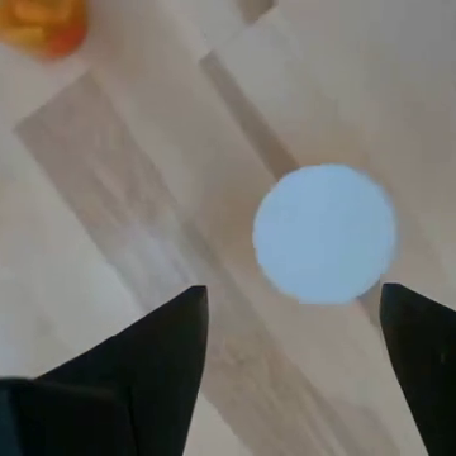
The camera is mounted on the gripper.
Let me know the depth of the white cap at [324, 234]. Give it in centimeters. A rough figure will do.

13

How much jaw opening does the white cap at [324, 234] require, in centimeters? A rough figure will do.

5

